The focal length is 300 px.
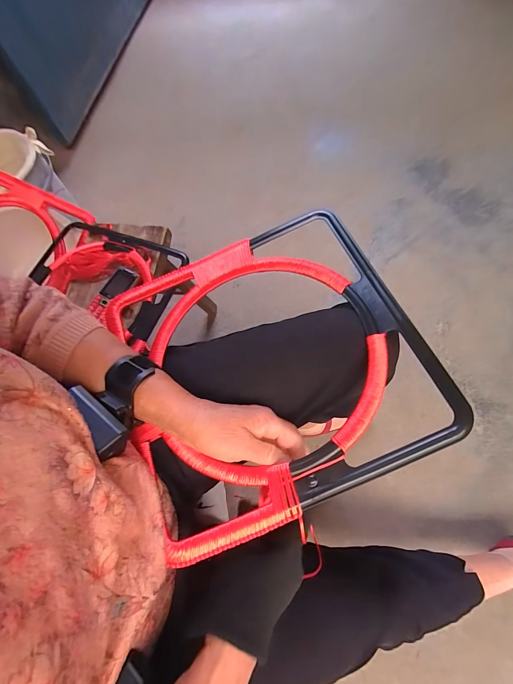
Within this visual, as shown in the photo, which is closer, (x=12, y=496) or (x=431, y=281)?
(x=12, y=496)

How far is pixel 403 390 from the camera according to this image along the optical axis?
845mm

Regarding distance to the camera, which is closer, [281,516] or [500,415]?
[281,516]

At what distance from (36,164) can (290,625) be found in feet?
4.53

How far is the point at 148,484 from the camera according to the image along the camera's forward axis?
28.2 cm

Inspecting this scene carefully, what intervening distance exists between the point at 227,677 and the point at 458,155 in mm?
1556

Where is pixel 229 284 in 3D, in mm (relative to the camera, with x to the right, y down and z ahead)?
(-80, -175, 1060)

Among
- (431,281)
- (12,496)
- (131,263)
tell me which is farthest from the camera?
(431,281)

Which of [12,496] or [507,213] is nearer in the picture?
[12,496]

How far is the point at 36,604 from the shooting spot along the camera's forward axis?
0.16 metres

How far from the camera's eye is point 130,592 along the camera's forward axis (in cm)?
22.6

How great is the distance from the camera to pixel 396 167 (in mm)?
1261

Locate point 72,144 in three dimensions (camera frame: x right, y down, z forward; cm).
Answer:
(-74.9, -79.3, 143.5)

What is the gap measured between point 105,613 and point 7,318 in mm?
259

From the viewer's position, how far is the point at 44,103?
4.316 feet

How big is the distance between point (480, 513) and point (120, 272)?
0.99m

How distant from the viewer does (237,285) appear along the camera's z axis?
41.92 inches

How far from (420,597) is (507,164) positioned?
4.684ft

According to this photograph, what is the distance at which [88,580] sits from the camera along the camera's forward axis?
19.7 centimetres

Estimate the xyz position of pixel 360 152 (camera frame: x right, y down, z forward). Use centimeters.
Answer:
(52.2, -89.1, 155.2)

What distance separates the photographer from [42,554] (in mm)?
180

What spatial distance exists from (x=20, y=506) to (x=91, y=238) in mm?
694

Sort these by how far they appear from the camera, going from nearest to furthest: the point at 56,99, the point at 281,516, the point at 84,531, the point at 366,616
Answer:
the point at 84,531 → the point at 281,516 → the point at 366,616 → the point at 56,99
